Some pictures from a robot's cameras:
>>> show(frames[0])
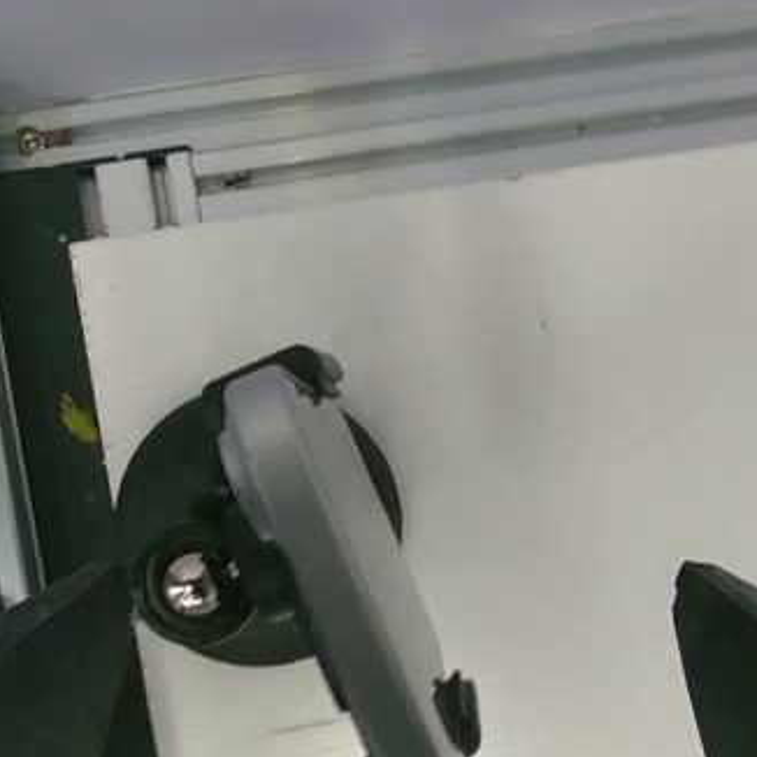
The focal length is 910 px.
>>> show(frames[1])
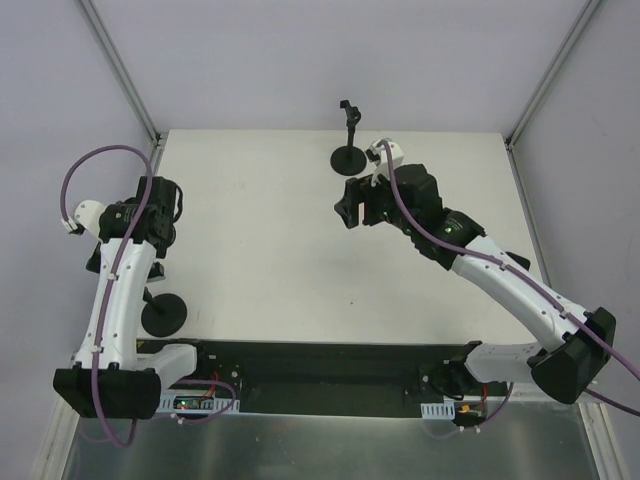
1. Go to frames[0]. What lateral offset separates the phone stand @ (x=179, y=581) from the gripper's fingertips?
Best guess: 47 millimeters to the left.
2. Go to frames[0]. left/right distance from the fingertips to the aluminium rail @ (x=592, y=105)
81 millimeters to the right, approximately.
